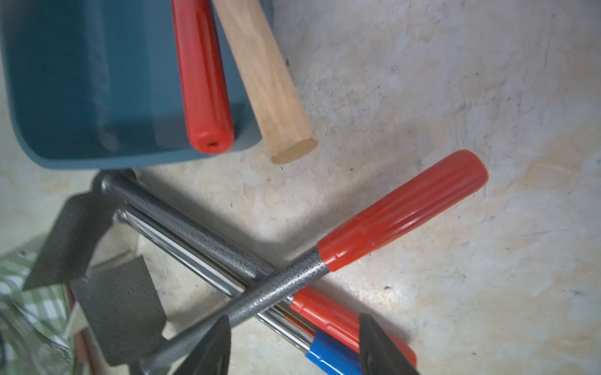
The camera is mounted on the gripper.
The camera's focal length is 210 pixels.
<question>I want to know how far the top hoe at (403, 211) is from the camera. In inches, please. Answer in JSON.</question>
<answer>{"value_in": 5.1}</answer>
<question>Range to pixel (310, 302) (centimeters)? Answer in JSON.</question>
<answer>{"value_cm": 18.4}</answer>
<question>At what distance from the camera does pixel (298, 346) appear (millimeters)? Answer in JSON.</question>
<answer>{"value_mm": 193}</answer>
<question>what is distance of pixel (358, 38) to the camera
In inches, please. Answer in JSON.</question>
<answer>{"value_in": 7.0}</answer>
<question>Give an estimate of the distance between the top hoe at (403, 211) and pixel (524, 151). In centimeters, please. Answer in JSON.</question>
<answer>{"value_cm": 11.4}</answer>
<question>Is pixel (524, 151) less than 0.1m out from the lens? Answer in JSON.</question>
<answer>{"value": false}</answer>
